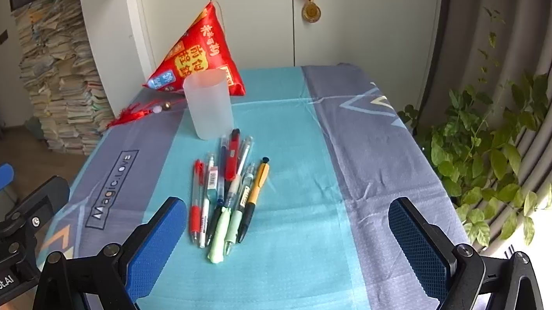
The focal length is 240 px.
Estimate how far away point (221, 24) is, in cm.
71.1
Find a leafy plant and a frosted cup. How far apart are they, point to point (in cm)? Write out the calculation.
Leafy plant: pixel (475, 158), depth: about 46.6 cm
Frosted cup: pixel (206, 92), depth: about 32.3 cm
Gap across the image: about 59.9 cm
Depth gap = 46.6 - 32.3 = 14.3 cm
Total distance = sqrt(gap across the image^2 + depth gap^2) = sqrt(59.9^2 + 14.3^2) = 61.6 cm
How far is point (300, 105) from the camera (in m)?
0.445
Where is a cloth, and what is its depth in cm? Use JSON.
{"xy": [319, 287], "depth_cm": 19.1}
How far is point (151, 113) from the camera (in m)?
0.443
